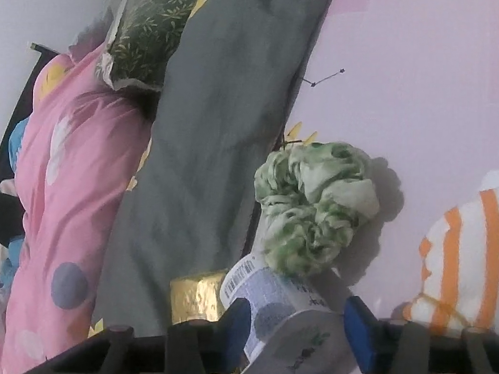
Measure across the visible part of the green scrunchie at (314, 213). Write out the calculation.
Actual size ≈ 7.3 cm
Edge pixels: (312, 142), (323, 271)
Size in pixels = √((323 − 312)² + (271 − 142)²) = 129 px
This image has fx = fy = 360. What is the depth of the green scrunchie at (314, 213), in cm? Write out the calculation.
Distance = focal length × actual size / size in pixels = 360 × 7.3 / 129 = 20.4 cm
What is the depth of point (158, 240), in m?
0.269
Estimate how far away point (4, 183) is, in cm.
141.0
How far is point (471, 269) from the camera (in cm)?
12.1
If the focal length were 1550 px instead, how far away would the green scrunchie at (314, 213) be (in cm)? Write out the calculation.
Distance = focal length × actual size / size in pixels = 1550 × 7.3 / 129 = 87.7 cm
